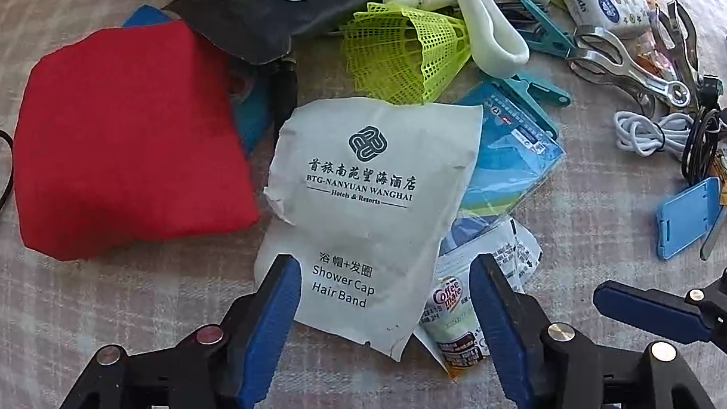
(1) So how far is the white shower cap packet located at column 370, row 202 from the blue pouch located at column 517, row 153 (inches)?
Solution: 2.9 in
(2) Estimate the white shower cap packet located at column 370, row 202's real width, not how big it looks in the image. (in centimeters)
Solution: 6.7 cm
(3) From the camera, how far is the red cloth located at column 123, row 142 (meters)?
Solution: 0.106 m
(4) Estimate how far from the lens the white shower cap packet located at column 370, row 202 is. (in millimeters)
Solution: 123 mm
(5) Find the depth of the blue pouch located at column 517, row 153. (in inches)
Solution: 6.1 in
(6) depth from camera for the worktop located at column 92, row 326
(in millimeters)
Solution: 118 mm
